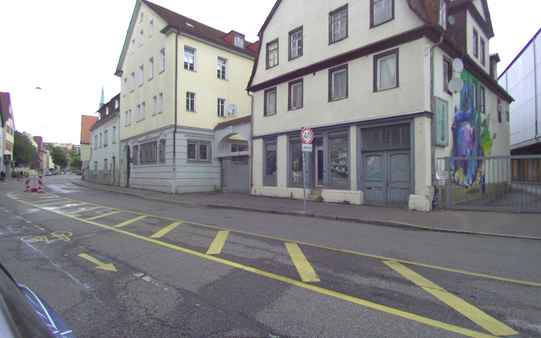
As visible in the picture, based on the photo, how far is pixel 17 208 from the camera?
12.0 m

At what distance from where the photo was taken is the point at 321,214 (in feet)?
33.6

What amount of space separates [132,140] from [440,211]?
23.6 m

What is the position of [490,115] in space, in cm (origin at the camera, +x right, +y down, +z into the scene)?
(1345, -306, 1688)

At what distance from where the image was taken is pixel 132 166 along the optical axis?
25.0 m

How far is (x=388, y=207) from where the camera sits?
11.4m

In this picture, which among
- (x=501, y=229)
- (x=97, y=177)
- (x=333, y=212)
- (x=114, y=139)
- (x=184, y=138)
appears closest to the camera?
(x=501, y=229)

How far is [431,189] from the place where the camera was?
10382 mm

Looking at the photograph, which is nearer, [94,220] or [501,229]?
[501,229]

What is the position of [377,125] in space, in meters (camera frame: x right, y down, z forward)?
(4.69, -1.74, 11.83)

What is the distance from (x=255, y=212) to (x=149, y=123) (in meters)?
14.5

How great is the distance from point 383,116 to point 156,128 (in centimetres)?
1578

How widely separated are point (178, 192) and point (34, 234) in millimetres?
12307

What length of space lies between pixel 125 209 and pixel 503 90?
912 inches

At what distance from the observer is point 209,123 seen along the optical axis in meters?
20.7

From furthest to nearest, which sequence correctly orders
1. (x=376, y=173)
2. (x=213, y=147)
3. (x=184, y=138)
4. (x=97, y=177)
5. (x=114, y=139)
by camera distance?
(x=97, y=177) > (x=114, y=139) > (x=213, y=147) > (x=184, y=138) > (x=376, y=173)

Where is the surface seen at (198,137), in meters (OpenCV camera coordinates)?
(-4.89, -2.15, 20.27)

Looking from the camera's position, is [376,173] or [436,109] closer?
[436,109]

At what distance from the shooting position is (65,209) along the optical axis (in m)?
11.7

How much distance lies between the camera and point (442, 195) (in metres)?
11.1

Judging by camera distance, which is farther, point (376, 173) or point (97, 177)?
point (97, 177)

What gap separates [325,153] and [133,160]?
59.4ft

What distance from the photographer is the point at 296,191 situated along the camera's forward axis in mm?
14853
